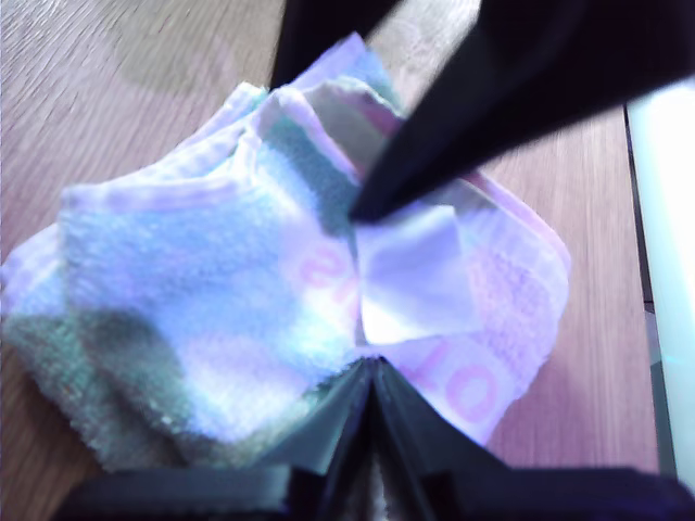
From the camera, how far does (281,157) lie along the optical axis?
0.448 feet

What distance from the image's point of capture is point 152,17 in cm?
17.8

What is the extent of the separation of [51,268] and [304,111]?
75 millimetres

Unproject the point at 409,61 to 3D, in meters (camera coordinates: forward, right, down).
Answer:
(0.213, 0.024, -0.089)

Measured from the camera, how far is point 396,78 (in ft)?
0.67

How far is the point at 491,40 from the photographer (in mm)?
96

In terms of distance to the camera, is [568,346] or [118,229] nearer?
[118,229]

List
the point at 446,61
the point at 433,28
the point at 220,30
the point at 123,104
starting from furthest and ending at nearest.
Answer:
the point at 433,28 > the point at 220,30 > the point at 123,104 > the point at 446,61

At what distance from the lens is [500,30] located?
0.09 meters

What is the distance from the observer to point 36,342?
4.43 inches

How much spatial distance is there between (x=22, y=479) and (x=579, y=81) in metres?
0.14

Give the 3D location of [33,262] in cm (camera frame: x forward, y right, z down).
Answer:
(11.8, -7.7, -0.1)

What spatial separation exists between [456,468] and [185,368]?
0.06 m

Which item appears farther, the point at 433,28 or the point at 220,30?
the point at 433,28

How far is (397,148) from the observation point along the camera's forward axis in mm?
118

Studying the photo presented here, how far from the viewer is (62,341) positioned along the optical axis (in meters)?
0.11

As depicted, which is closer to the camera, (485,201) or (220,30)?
(485,201)

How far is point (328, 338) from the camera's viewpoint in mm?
124

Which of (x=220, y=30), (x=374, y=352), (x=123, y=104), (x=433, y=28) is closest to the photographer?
(x=374, y=352)

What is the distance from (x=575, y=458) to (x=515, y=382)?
0.04 m

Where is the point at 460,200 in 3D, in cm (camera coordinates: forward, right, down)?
(14.5, 3.1, -2.0)

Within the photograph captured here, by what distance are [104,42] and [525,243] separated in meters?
0.15

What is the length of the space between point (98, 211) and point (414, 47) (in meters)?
0.16
